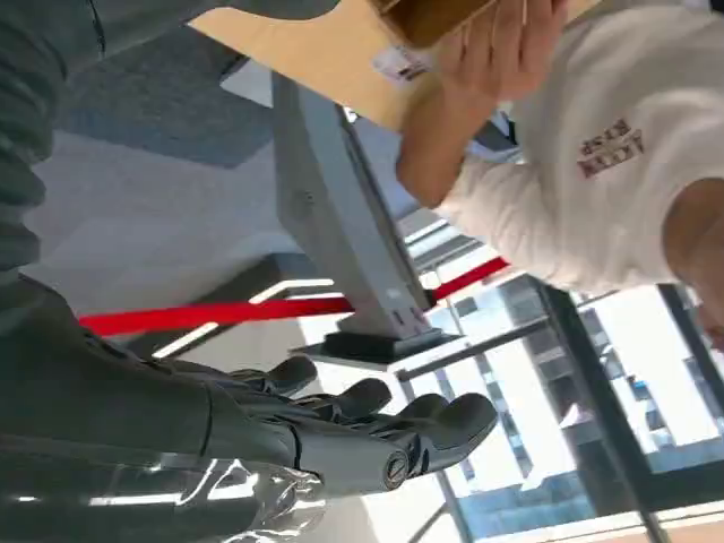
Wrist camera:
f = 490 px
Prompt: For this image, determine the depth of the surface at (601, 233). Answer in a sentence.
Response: The surface at (601, 233) sits 2.5 feet from the camera.

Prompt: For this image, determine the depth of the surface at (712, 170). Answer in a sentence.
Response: The surface at (712, 170) sits 2.2 feet from the camera.

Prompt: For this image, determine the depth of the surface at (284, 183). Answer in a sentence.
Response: The surface at (284, 183) sits 4.7 feet from the camera.

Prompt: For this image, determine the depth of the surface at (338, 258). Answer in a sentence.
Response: The surface at (338, 258) sits 4.3 feet from the camera.

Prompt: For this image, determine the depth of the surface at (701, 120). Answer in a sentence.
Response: The surface at (701, 120) sits 2.2 feet from the camera.

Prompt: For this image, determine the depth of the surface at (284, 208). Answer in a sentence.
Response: The surface at (284, 208) sits 4.7 feet from the camera.

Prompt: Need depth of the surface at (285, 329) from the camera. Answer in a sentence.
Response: In this image, the depth of the surface at (285, 329) is roughly 10.4 feet.

